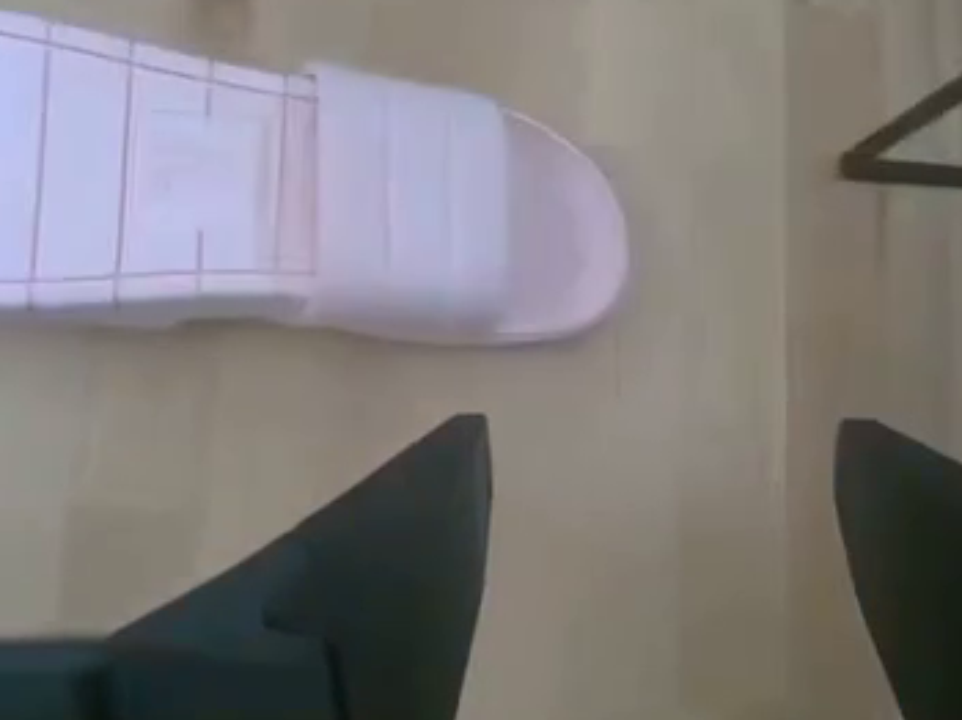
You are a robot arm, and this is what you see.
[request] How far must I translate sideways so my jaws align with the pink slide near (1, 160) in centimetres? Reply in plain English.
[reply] 19.4 cm left, roughly.
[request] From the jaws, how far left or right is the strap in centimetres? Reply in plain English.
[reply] Around 7.4 cm left.
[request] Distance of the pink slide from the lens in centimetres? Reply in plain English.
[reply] 27.6 cm, roughly.
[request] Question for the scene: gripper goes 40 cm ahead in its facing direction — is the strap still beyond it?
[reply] No.
